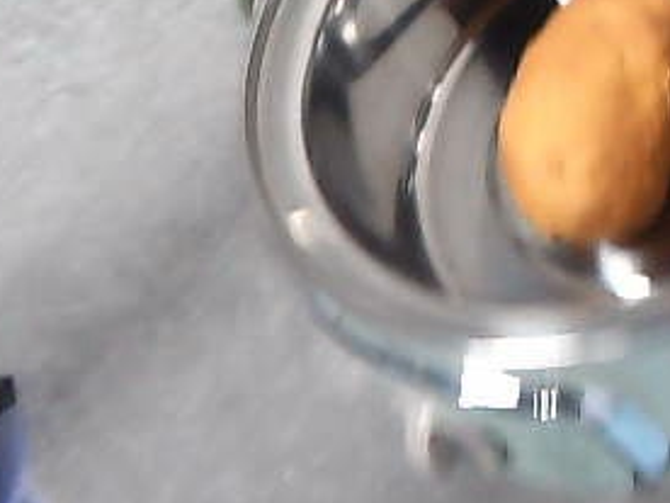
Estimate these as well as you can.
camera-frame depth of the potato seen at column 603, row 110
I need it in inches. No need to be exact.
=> roughly 13 in
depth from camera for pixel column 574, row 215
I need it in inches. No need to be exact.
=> roughly 13 in
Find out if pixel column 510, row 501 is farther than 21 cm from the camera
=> yes
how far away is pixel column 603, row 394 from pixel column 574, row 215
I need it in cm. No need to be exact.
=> roughly 7 cm
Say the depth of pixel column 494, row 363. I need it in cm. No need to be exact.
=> roughly 29 cm
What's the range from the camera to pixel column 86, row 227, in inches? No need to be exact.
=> roughly 23 in
